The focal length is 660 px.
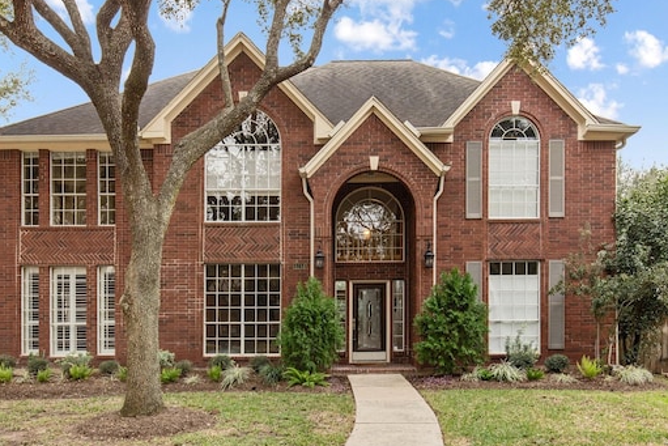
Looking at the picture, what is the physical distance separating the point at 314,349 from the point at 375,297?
314 cm

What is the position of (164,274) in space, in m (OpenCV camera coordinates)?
(-4.05, 1.21, 15.66)

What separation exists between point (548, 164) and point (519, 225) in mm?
1630

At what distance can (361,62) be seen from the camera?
793 inches

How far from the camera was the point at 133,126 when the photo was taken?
10299 millimetres

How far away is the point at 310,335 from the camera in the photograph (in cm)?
1402

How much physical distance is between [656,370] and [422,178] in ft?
23.9

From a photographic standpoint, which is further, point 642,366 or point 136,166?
point 642,366

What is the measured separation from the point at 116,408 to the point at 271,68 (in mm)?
6481

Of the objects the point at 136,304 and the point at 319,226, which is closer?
the point at 136,304

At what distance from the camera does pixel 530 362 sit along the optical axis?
1474 centimetres

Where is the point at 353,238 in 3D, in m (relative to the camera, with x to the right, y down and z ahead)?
(0.49, 0.39, 16.63)

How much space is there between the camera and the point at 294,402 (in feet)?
39.3

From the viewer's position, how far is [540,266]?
15827 mm

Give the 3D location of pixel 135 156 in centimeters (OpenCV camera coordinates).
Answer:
(-319, -107, 1050)

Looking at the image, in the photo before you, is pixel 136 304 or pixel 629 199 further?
pixel 629 199

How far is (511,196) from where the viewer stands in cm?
1586

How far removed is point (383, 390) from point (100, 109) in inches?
292

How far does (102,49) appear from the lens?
1065 cm

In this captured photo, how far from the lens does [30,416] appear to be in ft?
36.4

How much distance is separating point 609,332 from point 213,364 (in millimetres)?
9130
